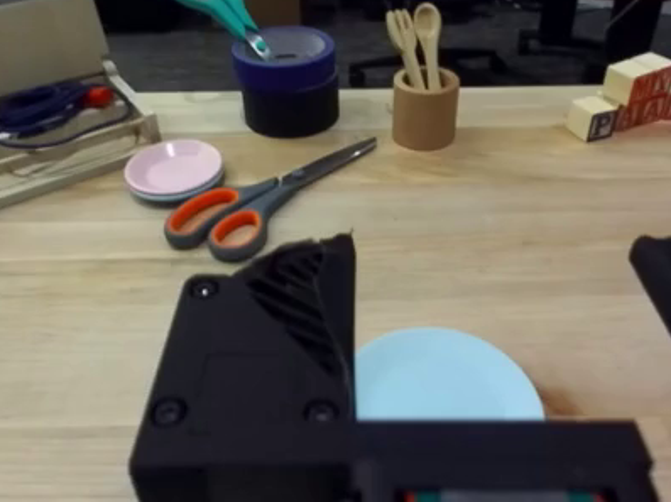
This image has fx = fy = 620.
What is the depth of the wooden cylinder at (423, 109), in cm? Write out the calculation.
Physical span ≈ 5.7 cm
Edge pixels: (392, 109), (457, 109)
Apparent span = 457 - 392 = 65 px
Distance from the camera = focal length · physical span / apparent span = 620 · 5.7 / 65 = 54.4 cm
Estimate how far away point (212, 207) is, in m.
0.49
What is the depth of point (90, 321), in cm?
39.5
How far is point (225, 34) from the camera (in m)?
2.98
